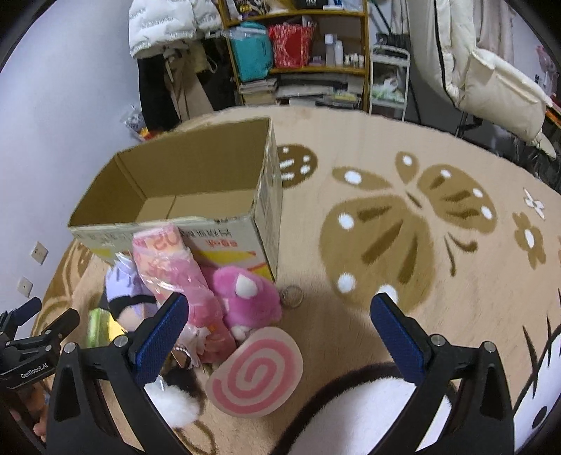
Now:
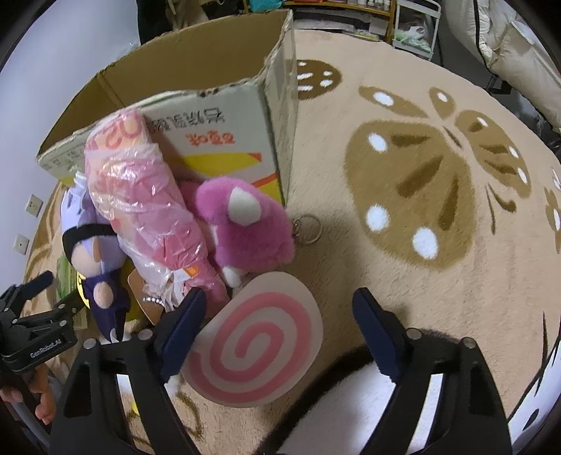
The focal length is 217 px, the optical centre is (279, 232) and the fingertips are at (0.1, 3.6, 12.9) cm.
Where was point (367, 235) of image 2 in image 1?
[338, 296]
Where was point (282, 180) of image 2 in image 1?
[271, 265]
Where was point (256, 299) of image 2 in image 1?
[257, 343]
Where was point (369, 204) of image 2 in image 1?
[339, 273]
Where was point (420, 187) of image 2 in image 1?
[381, 253]
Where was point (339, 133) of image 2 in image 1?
[315, 217]
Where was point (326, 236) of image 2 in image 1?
[306, 300]
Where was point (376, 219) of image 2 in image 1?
[345, 284]
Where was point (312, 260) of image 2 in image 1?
[296, 318]
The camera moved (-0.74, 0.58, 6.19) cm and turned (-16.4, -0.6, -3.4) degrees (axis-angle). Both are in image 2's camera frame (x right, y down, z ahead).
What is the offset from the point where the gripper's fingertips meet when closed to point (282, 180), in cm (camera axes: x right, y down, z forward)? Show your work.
In image 1: (271, 265)
Lens distortion: too large to triangulate
Estimated depth ~ 13.6 cm
Right of the camera = (x - centre x) * depth / focal length = (282 - 279) * 13.6 / 217 = 0.2 cm
Down from the camera = (y - centre y) * depth / focal length = (180 - 232) * 13.6 / 217 = -3.3 cm
Offset = (right, down, depth) - fingertips = (0.2, -3.3, 13.6) - (0.1, 3.6, 12.9) = (0.1, -6.9, 0.7) cm
Would closing now pinch that exact spot? no
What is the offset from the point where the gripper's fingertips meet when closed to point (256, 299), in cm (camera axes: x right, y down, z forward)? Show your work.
In image 1: (257, 343)
Lens distortion: too large to triangulate
Estimated depth ~ 9.8 cm
Right of the camera ~ -1.1 cm
Down from the camera ~ 3.2 cm
Offset = (right, down, depth) - fingertips = (-1.1, 3.2, 9.8) - (0.1, 3.6, 12.9) = (-1.2, -0.4, -3.1) cm
Would closing now pinch that exact spot? maybe
